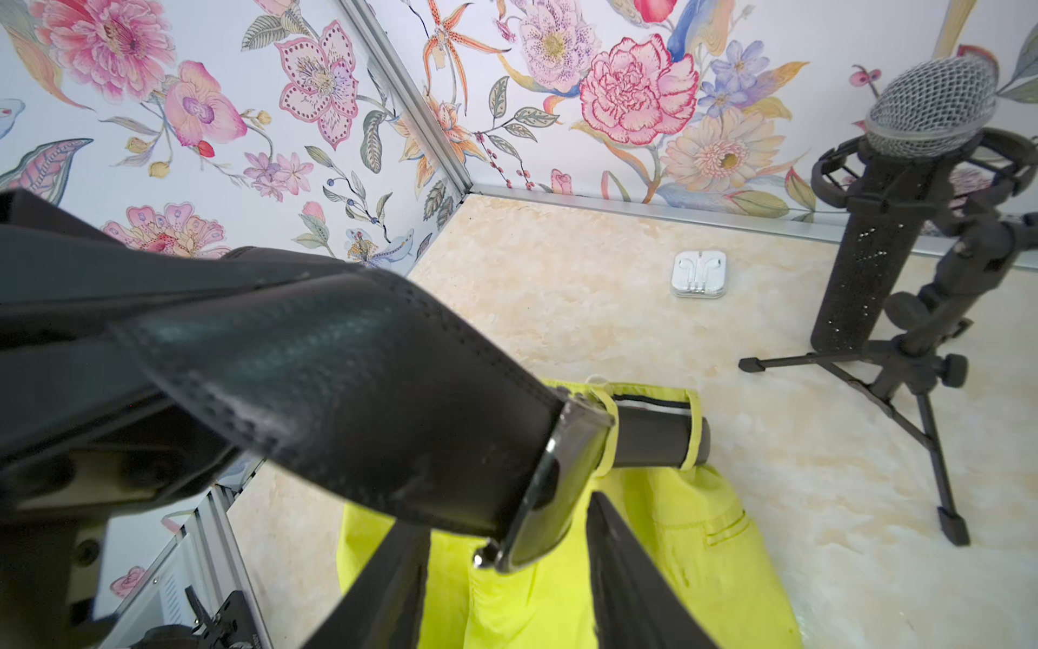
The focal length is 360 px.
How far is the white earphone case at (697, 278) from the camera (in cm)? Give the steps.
True span ≈ 5.9 cm
Opposite edges: (697, 297), (699, 251)
Apparent span = sqrt((699 - 697)^2 + (297 - 251)^2) = 46 px
Depth = focal length * true span / apparent span = 360 * 5.9 / 46 = 46.2 cm
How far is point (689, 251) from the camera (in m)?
0.48
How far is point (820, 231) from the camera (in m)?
0.42
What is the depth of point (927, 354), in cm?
24.5
